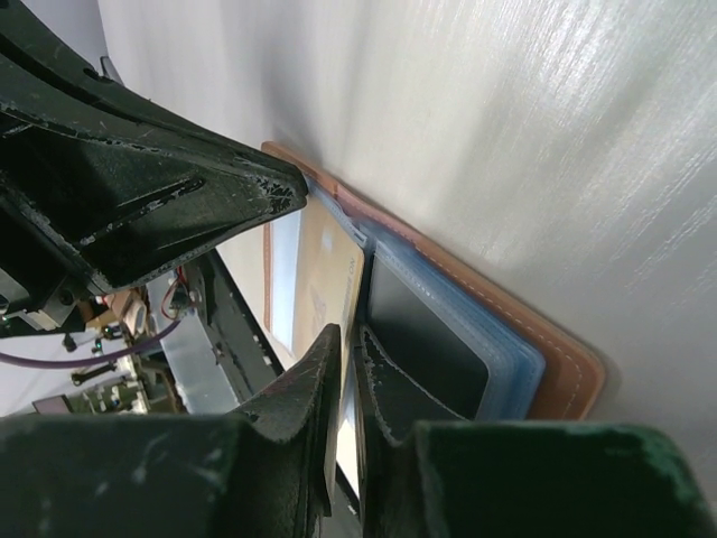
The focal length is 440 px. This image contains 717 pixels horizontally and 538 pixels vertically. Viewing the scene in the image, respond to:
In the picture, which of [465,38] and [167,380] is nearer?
[465,38]

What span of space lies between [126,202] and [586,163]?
0.475ft

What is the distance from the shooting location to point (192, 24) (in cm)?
24.0

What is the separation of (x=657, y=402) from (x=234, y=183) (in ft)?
0.438

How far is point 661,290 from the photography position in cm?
7.5

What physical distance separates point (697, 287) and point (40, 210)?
174mm

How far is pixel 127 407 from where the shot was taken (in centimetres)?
301.1

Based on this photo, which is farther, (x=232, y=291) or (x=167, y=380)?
(x=167, y=380)

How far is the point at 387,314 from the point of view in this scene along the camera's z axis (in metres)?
0.134

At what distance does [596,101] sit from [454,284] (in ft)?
0.177

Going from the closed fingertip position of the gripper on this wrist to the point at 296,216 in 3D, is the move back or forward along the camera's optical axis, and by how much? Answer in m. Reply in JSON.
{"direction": "forward", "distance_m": 0.032}

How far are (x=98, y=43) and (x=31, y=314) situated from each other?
0.557 m

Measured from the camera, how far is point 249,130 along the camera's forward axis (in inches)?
8.36

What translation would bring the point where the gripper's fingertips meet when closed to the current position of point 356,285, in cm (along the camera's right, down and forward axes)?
(0.3, -1.6, -0.9)

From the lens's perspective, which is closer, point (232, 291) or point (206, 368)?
point (232, 291)

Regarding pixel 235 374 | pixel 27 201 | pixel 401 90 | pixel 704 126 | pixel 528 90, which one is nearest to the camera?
pixel 704 126

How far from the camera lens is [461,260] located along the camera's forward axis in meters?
0.114

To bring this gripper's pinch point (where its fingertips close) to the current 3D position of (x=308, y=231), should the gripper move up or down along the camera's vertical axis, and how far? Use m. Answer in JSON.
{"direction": "up", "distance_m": 0.036}

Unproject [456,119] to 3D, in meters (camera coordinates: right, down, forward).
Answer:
(0.023, -0.036, 0.103)

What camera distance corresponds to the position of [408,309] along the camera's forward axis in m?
0.124

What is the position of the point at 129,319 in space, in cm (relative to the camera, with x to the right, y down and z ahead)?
(-44.9, 9.3, 85.5)

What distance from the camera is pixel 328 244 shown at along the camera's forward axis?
6.16 inches

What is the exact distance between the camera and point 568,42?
7.7 cm

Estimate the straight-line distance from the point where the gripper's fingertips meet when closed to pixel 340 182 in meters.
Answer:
0.053

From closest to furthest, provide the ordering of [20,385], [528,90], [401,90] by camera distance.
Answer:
[528,90]
[401,90]
[20,385]

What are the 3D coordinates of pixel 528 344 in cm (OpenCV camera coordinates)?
(3.8, 1.6, 9.8)
